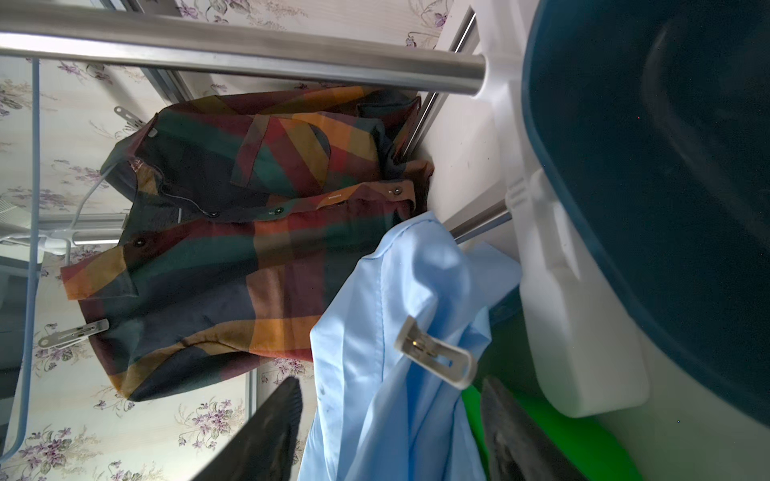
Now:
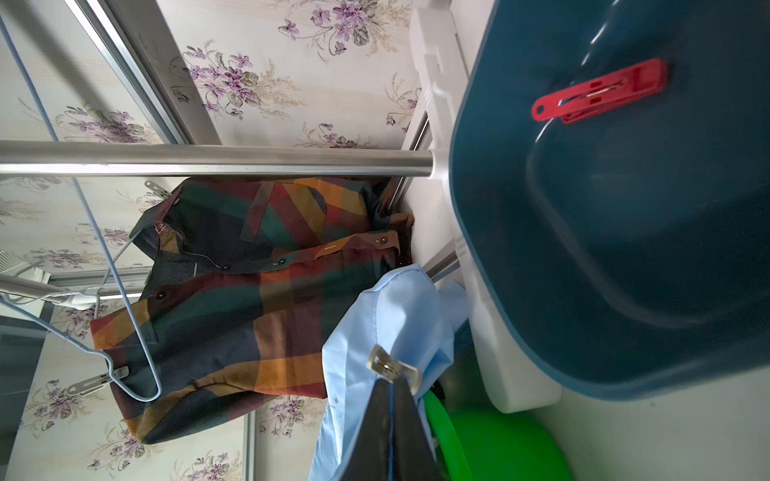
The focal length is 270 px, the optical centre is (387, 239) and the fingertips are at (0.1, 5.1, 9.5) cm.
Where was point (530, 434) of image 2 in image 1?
[600, 443]
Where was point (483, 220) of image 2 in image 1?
[574, 146]
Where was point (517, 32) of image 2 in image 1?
out of view
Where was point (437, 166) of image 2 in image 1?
[490, 78]
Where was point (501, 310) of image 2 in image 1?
[615, 275]
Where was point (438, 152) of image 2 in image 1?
[492, 56]
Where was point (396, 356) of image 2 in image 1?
[425, 331]
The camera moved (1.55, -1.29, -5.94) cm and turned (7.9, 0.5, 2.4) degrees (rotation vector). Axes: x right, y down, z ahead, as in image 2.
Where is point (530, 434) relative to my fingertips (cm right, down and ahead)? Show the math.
In image 1: (600, 443)
Lens distortion: small
Without the rotation = (600, 443) rotated by (-7.9, -0.5, -2.4) degrees = (632, 496)
Disparity in x = 632 − 530 = 102 px
Pixels from centre = 632 − 387 = 245 px
Depth = (focal length × move right − pixels from centre × move ahead) / disparity = (270 × 1.55 − 245 × (-5.94)) / 102 = (418.5 − (-1455.3)) / 102 = 1873.8 / 102 = 18.4 cm
Right of the camera ≈ 9.8 cm
Down from the camera ≈ 12.5 cm
Offset = (right, down, depth) − fingertips = (9.8, 12.5, 18.4) − (0.1, 5.1, 9.5) = (9.7, 7.4, 8.9) cm
Between the fingers? no
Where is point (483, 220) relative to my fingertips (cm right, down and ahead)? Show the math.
In image 1: (574, 146)
Lens distortion: small
Without the rotation = (574, 146) rotated by (-7.9, -0.5, -2.4) degrees = (560, 179)
Disparity in x = 560 − 483 = 77 px
Pixels from centre = 560 − 387 = 173 px
Depth = (focal length × move right − pixels from centre × move ahead) / disparity = (270 × 1.55 − 173 × (-5.94)) / 77 = (418.5 − (-1027.62)) / 77 = 1446.12 / 77 = 18.8 cm
Right of the camera = (x − centre x) × depth / focal length = (483 − 387) × 18.8 / 270 = 6.7 cm
Down from the camera = (y − centre y) × depth / focal length = (220 − 239) × 18.8 / 270 = -1.3 cm
Offset = (right, down, depth) − fingertips = (6.7, -1.3, 18.8) − (0.1, 5.1, 9.5) = (6.6, -6.4, 9.3) cm
Between the fingers? no
